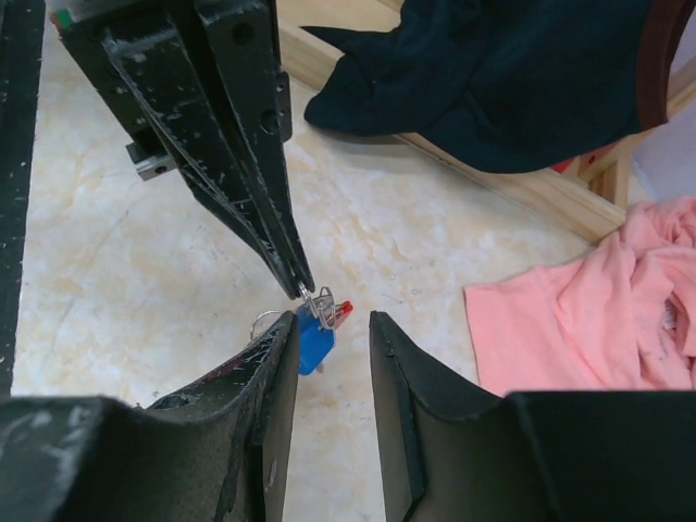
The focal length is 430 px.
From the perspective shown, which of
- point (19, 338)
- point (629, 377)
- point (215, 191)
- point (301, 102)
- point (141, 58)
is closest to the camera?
point (141, 58)

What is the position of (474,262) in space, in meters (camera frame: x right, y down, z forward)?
(0.128, -0.002, 0.429)

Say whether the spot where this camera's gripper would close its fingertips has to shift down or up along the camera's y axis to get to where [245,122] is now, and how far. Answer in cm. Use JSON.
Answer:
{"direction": "up", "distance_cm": 7.2}

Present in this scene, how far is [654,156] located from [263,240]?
0.61 m

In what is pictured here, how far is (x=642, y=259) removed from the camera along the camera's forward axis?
439 millimetres

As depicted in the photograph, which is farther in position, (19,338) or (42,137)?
(42,137)

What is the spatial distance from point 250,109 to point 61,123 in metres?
0.31

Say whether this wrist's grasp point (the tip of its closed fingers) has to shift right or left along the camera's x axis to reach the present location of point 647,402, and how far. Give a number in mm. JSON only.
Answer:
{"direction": "right", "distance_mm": 28}

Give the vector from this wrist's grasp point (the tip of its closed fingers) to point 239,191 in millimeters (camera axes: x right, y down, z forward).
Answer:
(-39, -49, 20)

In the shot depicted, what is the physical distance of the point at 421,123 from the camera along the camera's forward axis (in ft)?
1.39

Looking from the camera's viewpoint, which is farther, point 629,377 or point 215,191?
point 629,377

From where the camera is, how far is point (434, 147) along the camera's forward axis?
0.47 m

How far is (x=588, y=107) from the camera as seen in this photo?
1.091ft

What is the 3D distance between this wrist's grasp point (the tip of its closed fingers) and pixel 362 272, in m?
0.24

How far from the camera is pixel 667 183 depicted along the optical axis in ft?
1.83

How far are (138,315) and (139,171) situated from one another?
0.15m

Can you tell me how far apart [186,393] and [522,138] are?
39.3 cm

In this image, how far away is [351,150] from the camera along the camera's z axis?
45.1 cm

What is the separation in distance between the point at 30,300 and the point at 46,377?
0.06 meters

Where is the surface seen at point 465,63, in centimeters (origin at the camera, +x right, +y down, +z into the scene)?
(11.9, -20.2, 42.5)

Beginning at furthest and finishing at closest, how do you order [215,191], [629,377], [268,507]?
[629,377]
[215,191]
[268,507]

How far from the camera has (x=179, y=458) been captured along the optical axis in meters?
0.04

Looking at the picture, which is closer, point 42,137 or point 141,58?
point 141,58

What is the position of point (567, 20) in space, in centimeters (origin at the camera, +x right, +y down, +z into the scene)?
(16.9, -18.8, 32.4)

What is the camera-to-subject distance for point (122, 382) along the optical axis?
293 mm

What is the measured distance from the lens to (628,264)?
1.406 feet

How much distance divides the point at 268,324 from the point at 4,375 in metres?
0.18
